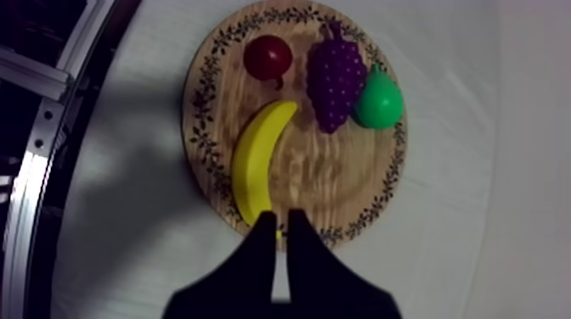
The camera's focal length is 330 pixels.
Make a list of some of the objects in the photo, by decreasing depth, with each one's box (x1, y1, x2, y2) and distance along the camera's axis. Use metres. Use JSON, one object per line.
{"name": "round wooden board", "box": [183, 0, 407, 248], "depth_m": 0.401}
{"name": "green toy fruit", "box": [354, 64, 404, 129], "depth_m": 0.374}
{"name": "purple grape bunch", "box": [307, 21, 367, 134], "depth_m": 0.349}
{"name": "red toy fruit", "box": [244, 35, 293, 90], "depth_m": 0.318}
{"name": "yellow banana", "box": [231, 101, 297, 226], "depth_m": 0.307}

